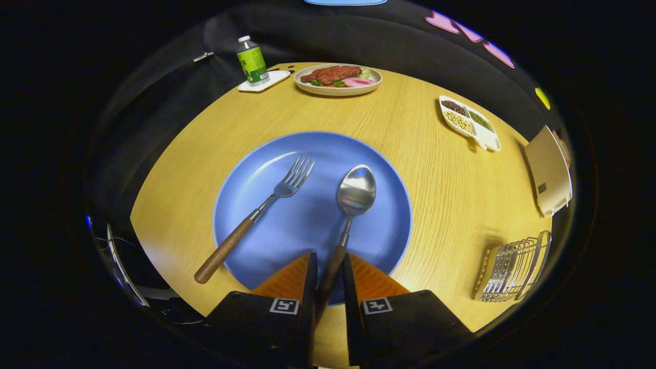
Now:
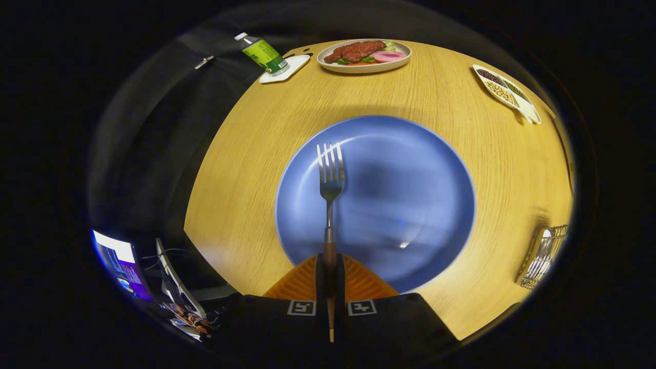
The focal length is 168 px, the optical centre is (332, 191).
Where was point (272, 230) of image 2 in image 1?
[207, 230]
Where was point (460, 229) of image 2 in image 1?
[397, 244]
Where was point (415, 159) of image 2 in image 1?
[356, 174]
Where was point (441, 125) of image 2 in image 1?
[389, 148]
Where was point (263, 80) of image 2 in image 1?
[241, 88]
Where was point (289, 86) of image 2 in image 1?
[261, 97]
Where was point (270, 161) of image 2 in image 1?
[221, 162]
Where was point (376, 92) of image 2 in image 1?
[335, 114]
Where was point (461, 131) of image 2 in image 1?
[408, 155]
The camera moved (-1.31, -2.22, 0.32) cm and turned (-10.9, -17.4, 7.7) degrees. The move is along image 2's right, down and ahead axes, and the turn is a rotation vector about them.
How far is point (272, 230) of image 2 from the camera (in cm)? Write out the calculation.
Match in image 1: (207, 230)
Lens distortion: too large to triangulate
Depth by eye ~ 20.8 cm
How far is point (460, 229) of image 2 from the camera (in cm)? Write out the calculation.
Match in image 1: (397, 244)
Lens distortion: too large to triangulate
Depth by eye ~ 11.8 cm
